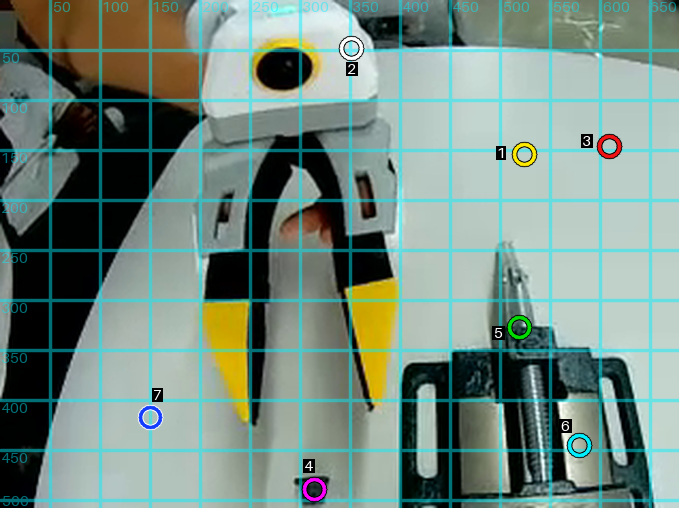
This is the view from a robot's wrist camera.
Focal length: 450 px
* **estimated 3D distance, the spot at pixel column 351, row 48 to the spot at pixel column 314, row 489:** 21.2 centimetres
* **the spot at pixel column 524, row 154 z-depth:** 39.4 centimetres
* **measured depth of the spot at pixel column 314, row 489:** 21.4 centimetres
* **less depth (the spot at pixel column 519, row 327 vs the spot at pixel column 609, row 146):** the spot at pixel column 519, row 327
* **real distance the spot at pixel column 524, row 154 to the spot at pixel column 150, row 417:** 38.1 centimetres
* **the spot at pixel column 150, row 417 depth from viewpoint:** 28.1 centimetres
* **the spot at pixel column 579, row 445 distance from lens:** 18.7 centimetres
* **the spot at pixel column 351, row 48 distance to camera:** 17.5 centimetres
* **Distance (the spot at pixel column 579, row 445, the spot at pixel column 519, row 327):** 7.0 centimetres
